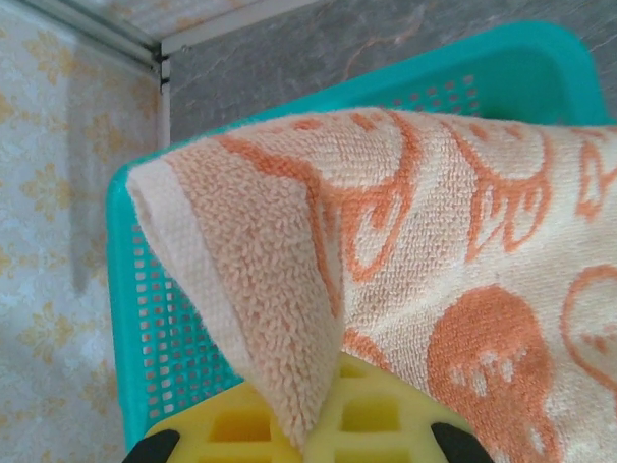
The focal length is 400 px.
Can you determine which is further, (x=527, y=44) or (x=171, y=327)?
(x=171, y=327)

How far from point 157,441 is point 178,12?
1.585 ft

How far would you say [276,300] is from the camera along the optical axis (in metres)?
0.07

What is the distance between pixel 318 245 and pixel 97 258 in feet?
1.42

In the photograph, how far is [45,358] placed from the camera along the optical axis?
0.38 meters

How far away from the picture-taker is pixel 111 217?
33.3 cm

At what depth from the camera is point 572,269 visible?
0.464 ft

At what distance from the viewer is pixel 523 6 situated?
30.0cm

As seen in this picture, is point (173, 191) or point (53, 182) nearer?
point (173, 191)

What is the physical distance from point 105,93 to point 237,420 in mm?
491

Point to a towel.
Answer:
(439, 249)

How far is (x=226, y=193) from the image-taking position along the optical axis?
0.07 meters

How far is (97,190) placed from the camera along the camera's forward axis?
44.5cm

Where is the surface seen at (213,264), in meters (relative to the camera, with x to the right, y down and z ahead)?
(-0.016, 0.006, 0.068)

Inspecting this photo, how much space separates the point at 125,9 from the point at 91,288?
0.31m

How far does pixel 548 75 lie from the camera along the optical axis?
20.6 cm

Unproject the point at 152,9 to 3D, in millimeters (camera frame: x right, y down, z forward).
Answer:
(-172, -244, 433)

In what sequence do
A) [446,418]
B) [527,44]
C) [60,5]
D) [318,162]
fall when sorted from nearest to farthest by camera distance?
[446,418]
[318,162]
[527,44]
[60,5]
